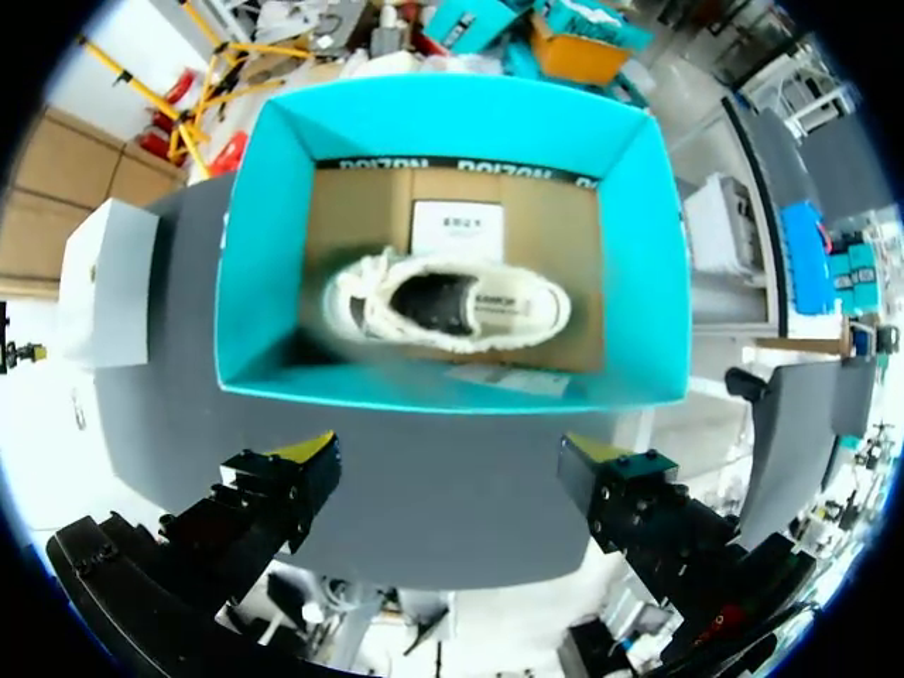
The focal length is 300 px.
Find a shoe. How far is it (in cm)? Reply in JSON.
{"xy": [441, 302], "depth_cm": 28.2}
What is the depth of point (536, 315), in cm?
30.9
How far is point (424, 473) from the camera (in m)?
0.35
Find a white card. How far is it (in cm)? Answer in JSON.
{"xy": [447, 226], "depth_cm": 34.6}
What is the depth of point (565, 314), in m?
0.30
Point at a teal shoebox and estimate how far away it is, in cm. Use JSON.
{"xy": [328, 123], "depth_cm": 24.9}
